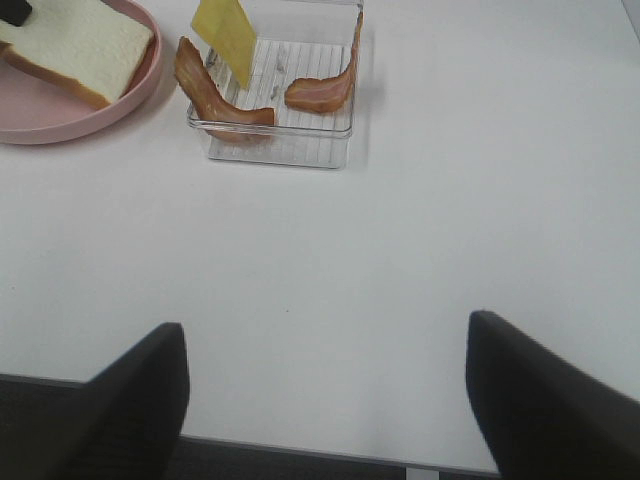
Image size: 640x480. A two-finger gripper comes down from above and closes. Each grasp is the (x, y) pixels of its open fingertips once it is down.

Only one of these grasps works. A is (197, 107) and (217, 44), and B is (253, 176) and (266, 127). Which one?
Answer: B

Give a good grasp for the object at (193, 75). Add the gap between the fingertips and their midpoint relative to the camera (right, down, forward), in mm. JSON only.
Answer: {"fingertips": [[259, 166], [263, 96]], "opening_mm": 82, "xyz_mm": [-50, -79, 427]}

